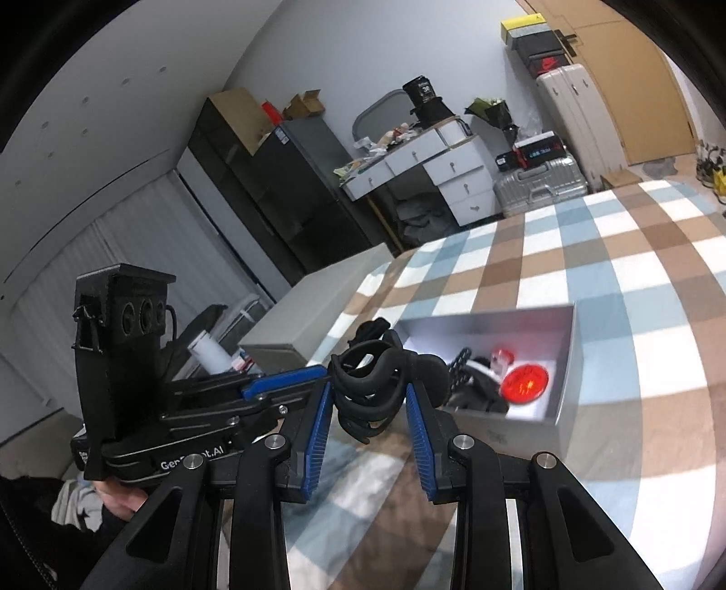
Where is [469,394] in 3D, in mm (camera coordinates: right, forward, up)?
(76, 200, -61)

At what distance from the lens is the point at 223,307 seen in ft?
7.692

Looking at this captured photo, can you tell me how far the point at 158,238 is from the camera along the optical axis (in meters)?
2.538

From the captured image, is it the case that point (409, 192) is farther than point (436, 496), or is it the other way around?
point (409, 192)

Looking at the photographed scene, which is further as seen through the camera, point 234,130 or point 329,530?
point 234,130

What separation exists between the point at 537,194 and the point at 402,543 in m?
1.397

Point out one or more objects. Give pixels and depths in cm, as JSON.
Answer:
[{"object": "red disc", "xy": [524, 384], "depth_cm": 19.9}]

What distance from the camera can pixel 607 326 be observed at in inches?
7.30

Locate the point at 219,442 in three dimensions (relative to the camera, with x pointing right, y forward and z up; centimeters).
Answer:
(-6.9, 10.6, -5.8)

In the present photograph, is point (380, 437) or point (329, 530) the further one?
point (380, 437)

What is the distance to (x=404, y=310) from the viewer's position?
0.448 m

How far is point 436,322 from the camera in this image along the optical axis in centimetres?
26.1

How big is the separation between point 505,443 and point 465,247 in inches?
16.66

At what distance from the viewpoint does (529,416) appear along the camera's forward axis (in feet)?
0.590

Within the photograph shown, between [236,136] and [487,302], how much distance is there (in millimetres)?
2578

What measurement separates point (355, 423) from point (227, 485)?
0.065 m

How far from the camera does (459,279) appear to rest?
0.420m

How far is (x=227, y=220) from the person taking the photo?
2742 millimetres
